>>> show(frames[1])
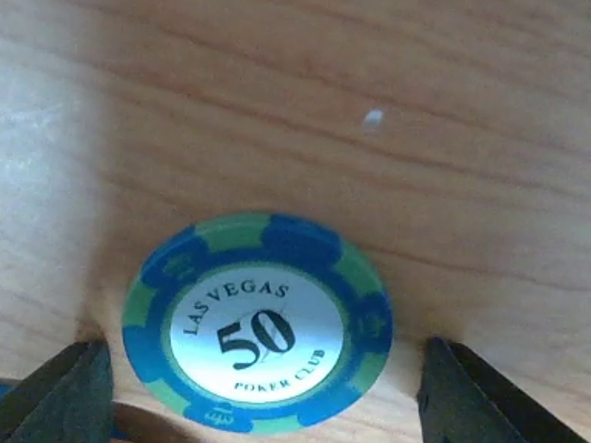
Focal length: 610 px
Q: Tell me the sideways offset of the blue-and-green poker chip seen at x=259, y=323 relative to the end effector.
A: 0.1 cm to the left
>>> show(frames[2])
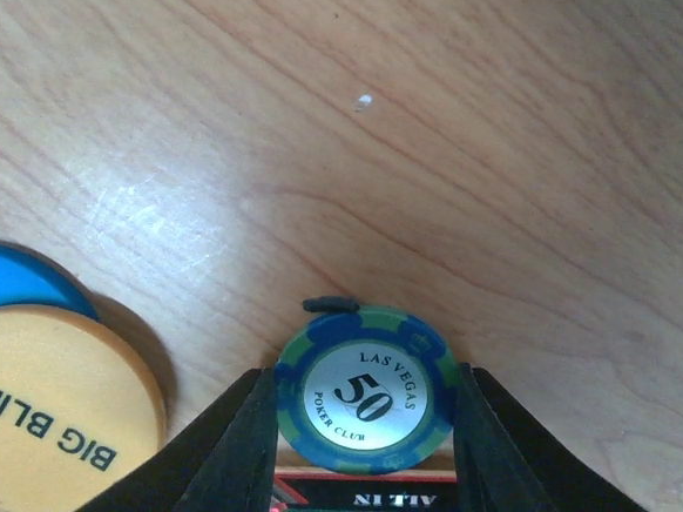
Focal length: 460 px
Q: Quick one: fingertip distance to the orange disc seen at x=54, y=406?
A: About 6.2 cm
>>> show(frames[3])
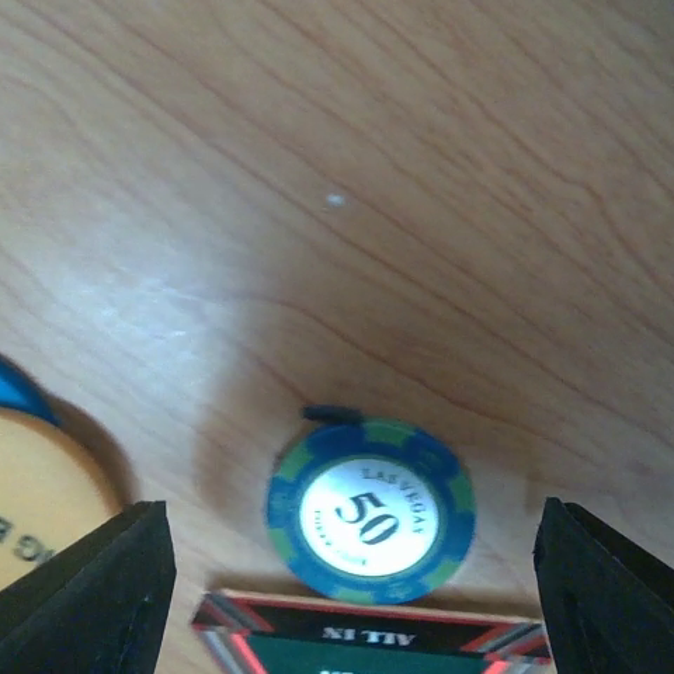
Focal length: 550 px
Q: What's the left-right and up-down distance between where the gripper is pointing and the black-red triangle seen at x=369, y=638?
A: 0.3 cm to the right; 3.2 cm down
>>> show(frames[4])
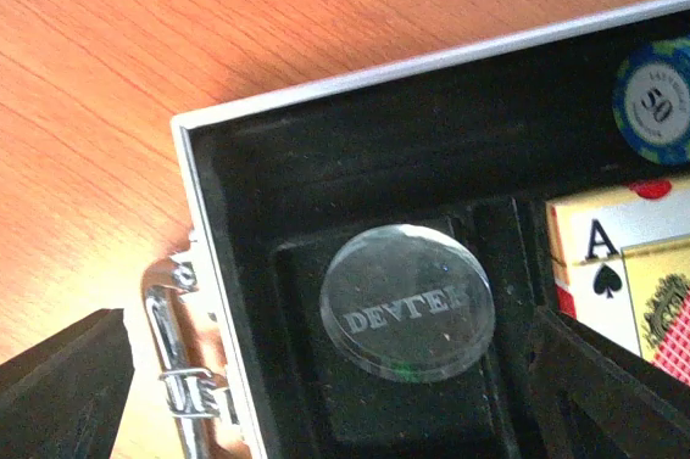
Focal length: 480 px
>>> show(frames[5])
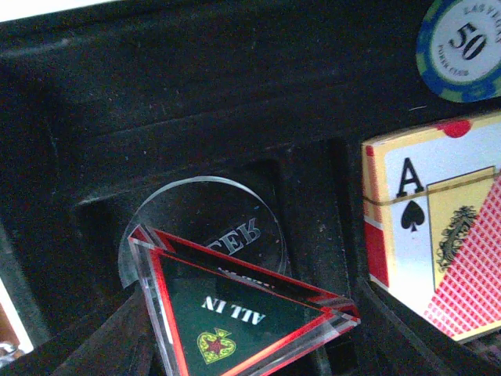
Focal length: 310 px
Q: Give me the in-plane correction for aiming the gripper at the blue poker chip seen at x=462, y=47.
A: 7.0 cm to the right; 7.0 cm up
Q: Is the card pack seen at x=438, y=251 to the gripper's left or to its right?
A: Right
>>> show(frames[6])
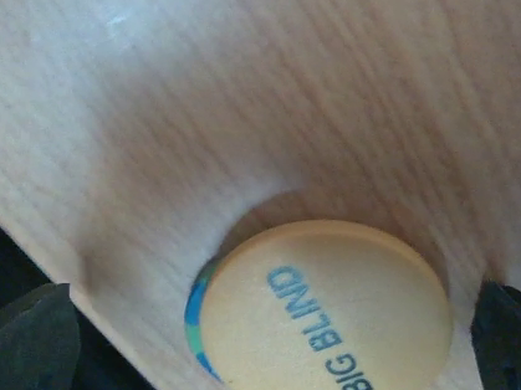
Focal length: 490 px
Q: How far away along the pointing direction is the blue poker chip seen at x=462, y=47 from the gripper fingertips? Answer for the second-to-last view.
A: About 4.4 cm
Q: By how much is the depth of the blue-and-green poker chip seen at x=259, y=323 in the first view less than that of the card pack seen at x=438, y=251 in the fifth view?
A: 2.9 cm
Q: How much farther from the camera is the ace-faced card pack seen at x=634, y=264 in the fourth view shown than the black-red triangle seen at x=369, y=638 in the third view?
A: 4.9 cm
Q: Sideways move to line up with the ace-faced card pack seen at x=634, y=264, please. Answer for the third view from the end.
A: 10.3 cm to the right
